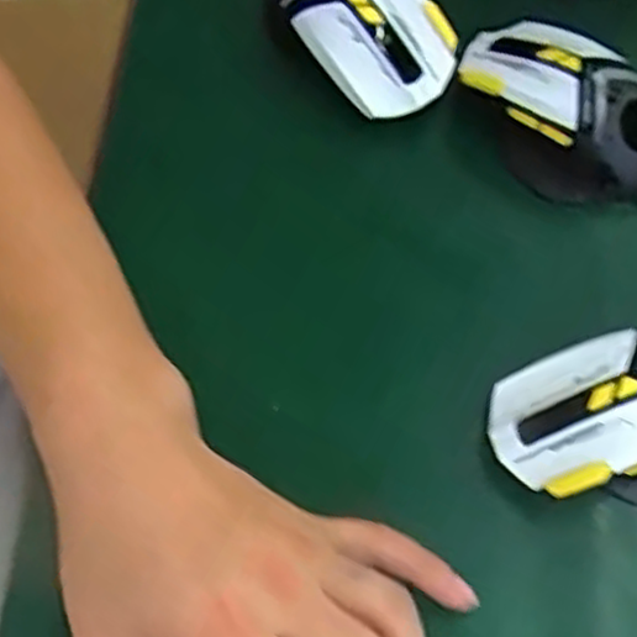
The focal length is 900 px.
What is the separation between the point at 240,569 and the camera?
326 mm

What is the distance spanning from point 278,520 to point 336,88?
0.759 feet

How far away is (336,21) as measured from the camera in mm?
462

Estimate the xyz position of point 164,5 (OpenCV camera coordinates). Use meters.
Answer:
(-0.079, -0.162, 0.501)

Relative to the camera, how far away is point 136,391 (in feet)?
1.184

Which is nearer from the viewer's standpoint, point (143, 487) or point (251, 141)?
point (143, 487)

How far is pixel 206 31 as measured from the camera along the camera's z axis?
495 millimetres

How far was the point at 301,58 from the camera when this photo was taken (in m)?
0.483

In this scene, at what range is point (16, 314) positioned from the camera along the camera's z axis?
36.9 cm

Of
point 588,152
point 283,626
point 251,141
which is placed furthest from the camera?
point 251,141

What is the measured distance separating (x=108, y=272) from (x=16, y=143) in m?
0.066

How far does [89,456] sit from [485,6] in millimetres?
441

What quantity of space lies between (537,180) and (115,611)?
28.1 cm

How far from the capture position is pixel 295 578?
330 mm

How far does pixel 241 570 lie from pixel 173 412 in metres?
0.073

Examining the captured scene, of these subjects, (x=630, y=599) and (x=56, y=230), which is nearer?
(x=630, y=599)

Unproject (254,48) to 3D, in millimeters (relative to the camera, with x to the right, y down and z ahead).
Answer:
(-32, -139, 492)

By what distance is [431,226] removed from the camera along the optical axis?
0.449 meters

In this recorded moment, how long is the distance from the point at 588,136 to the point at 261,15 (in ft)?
0.592

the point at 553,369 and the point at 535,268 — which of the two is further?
the point at 535,268

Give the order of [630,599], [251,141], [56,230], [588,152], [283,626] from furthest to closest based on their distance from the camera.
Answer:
[251,141], [588,152], [56,230], [630,599], [283,626]

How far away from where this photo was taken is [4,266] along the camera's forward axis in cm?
37.3

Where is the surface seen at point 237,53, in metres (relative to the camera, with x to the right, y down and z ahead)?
(-0.041, -0.137, 0.494)
